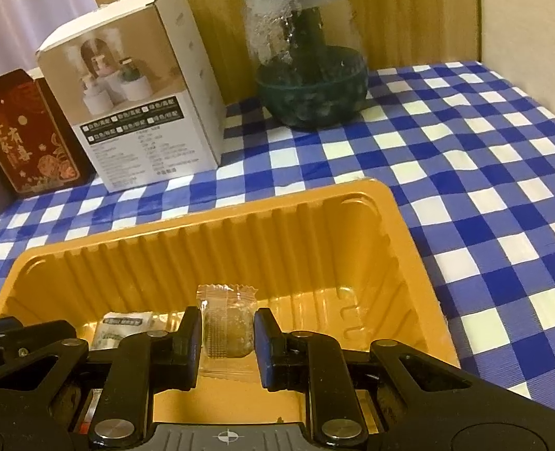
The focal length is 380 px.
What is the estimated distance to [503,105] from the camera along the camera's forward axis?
39.7 cm

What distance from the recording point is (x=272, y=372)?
0.09 metres

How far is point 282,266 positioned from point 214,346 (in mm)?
131

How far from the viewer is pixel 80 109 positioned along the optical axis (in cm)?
33.9

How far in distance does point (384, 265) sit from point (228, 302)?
102mm

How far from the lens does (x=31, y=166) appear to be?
40.6 centimetres

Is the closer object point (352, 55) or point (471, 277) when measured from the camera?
point (471, 277)

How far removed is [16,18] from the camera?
1011 mm

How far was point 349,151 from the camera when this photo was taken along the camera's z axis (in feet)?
1.24

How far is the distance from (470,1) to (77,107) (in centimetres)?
53.5

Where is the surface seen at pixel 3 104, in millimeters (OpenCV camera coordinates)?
(-309, -141, 346)

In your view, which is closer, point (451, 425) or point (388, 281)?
point (451, 425)

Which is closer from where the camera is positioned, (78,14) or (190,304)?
(190,304)

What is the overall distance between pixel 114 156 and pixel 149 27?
5.89 inches

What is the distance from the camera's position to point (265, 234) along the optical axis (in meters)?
0.24

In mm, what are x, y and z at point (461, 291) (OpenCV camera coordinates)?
(126, 44, 240)

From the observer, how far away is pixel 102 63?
30.8cm
